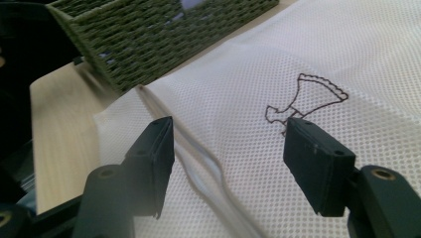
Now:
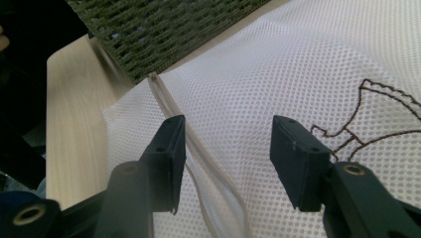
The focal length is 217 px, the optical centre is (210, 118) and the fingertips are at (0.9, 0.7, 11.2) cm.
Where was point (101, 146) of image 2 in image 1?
[92, 147]
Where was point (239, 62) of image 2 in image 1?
[211, 71]
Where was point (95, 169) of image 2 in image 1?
[88, 165]
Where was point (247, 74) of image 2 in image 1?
[219, 79]
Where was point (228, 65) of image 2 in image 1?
[203, 73]
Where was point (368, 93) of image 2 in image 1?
[303, 82]
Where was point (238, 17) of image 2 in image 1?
[208, 43]
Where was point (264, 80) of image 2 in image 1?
[231, 82]
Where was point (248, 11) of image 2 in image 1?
[216, 39]
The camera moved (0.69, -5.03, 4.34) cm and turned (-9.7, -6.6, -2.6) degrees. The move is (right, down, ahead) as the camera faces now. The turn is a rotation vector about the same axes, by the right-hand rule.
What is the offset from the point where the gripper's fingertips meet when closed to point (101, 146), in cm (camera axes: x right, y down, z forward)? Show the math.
In image 1: (92, 147)
Lens distortion: small
Without the rotation = (92, 147) rotated by (9.7, 6.6, 2.6) degrees = (123, 105)
Disparity in y = 105 − 146 = -41 px
Pixels from centre = 105 − 118 = -13 px
Depth = (focal length × move down − pixels from centre × move ahead) / disparity = (217 × (-5.03) − (-13) × 4.34) / (-41) = (-1091.51 − (-56.42)) / (-41) = -1035.09 / (-41) = 25.2 cm
Right of the camera = (x − centre x) × depth / focal length = (101 − 210) × 25.2 / 217 = -12.7 cm
Down from the camera = (y − centre y) × depth / focal length = (146 − 118) × 25.2 / 217 = 3.3 cm
From the fingertips = (right, down, depth) − fingertips = (-12.7, 3.3, 25.2) − (0.9, 0.7, 11.2) = (-13.6, 2.6, 14.0) cm
Is that point where the fingertips would close? no
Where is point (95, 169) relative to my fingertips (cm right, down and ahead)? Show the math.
In image 1: (88, 165)
Lens distortion: small
Without the rotation = (88, 165) rotated by (9.7, 6.6, 2.6) degrees = (120, 121)
Disparity in y = 121 − 169 = -48 px
Pixels from centre = 121 − 118 = 3 px
Depth = (focal length × move down − pixels from centre × move ahead) / disparity = (217 × (-5.03) − 3 × 4.34) / (-48) = (-1091.51 − 13.02) / (-48) = -1104.53 / (-48) = 23.0 cm
Right of the camera = (x − centre x) × depth / focal length = (95 − 210) × 23.0 / 217 = -12.2 cm
Down from the camera = (y − centre y) × depth / focal length = (169 − 118) × 23.0 / 217 = 5.4 cm
From the fingertips = (right, down, depth) − fingertips = (-12.2, 5.4, 23.0) − (0.9, 0.7, 11.2) = (-13.1, 4.7, 11.8) cm
Is that point where the fingertips would close? no
